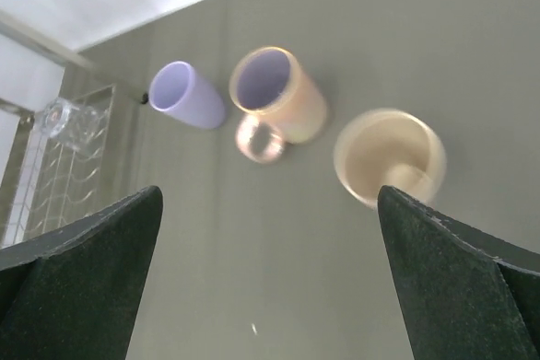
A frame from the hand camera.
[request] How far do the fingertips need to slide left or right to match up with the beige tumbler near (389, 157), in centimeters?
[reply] right by 13.0 cm
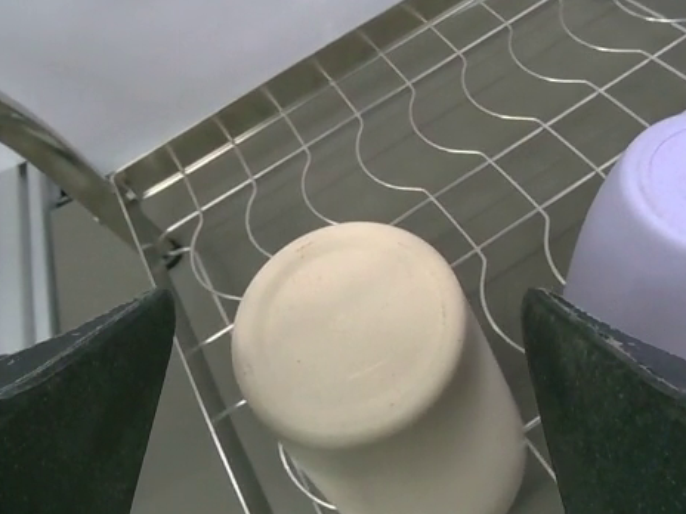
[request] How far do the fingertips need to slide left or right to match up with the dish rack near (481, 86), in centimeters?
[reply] right by 9.0 cm
